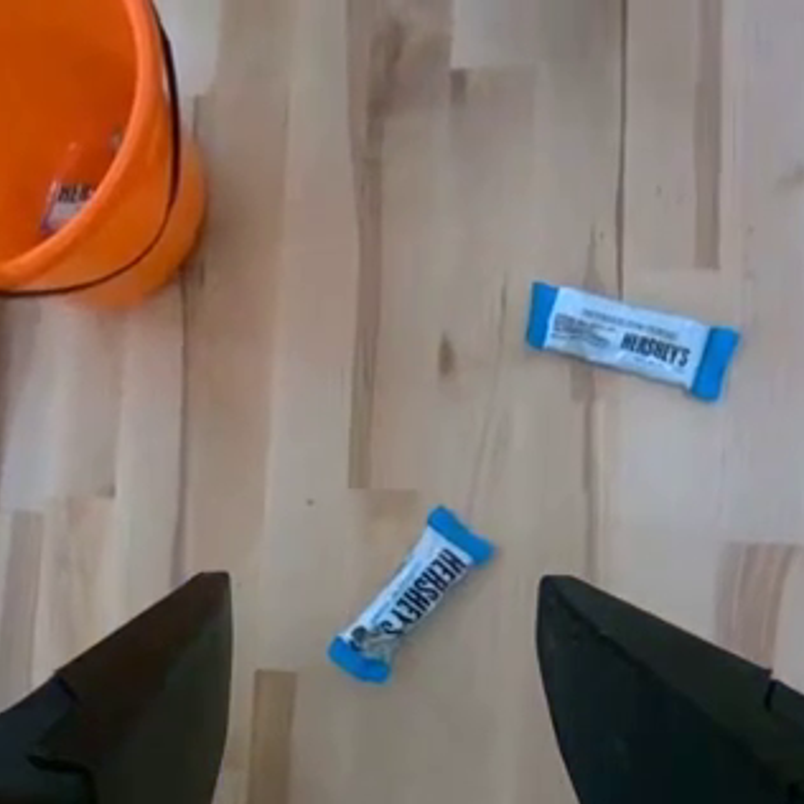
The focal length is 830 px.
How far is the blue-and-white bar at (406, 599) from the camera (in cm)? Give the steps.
Physical span ≈ 9.1 cm
Endpoints: (348, 673), (466, 526)
Apparent span = √((466 - 348)² + (673 - 526)²) = 189 px
Distance from the camera = focal length × physical span / apparent span = 830 × 9.1 / 189 = 40.0 cm
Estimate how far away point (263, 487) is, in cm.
43.6
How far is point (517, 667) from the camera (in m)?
0.395
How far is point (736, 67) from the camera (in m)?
0.394
